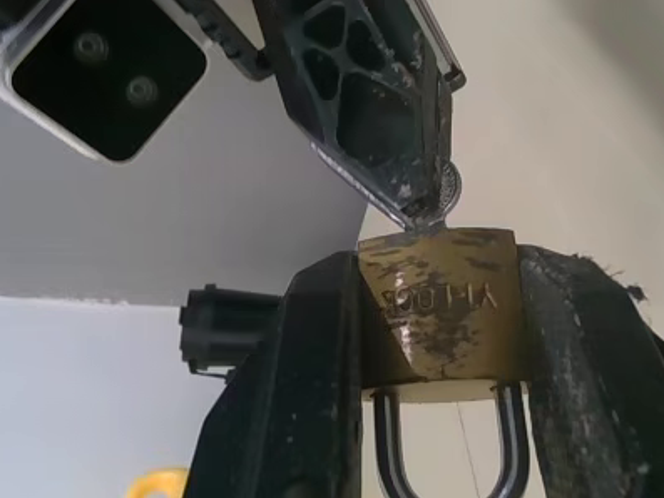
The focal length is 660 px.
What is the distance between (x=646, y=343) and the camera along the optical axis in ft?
0.223

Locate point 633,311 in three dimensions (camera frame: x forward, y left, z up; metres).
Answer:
(0.073, -0.034, -0.007)

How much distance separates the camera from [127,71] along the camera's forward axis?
0.171 m

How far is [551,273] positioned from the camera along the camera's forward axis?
0.270 ft

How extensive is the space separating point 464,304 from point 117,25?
122mm

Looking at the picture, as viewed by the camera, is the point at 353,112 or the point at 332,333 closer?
the point at 332,333

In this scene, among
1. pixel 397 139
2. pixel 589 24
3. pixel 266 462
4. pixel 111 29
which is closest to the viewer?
pixel 266 462

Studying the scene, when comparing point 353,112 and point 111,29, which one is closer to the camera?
point 353,112

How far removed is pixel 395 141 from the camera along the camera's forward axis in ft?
0.359

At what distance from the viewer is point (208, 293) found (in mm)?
701

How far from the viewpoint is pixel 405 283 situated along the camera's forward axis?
0.090 m

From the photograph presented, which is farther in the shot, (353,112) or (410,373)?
(353,112)

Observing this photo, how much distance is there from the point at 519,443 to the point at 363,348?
0.083 ft

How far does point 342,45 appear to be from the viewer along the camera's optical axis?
11.7 cm

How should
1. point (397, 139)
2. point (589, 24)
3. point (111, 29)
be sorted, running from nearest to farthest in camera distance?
1. point (397, 139)
2. point (111, 29)
3. point (589, 24)

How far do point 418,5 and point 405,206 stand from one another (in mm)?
55

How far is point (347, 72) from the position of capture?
0.378 feet

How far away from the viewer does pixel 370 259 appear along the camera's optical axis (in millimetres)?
94

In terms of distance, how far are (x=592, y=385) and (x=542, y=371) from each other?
1.8cm

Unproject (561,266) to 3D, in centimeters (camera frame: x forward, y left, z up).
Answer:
(8.3, -2.9, -0.2)

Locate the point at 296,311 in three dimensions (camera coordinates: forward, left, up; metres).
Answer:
(0.082, 0.004, -0.008)

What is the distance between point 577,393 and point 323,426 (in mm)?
27

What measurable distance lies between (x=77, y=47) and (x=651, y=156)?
19.5 cm
